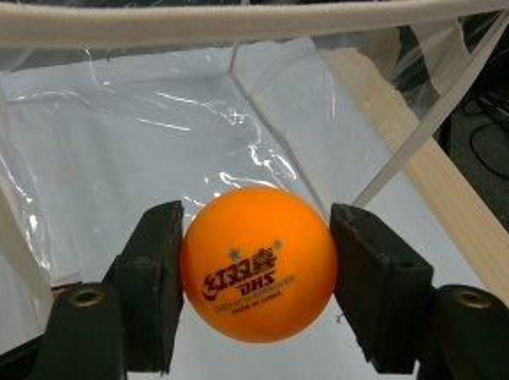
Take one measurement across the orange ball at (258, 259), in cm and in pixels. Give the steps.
Actual size ≈ 3.2 cm
Edges: (258, 187), (258, 342)
Size in the image = 342 − 187 = 155 px
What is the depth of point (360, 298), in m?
0.078
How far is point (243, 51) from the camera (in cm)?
42.5
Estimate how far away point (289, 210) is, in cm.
7.7
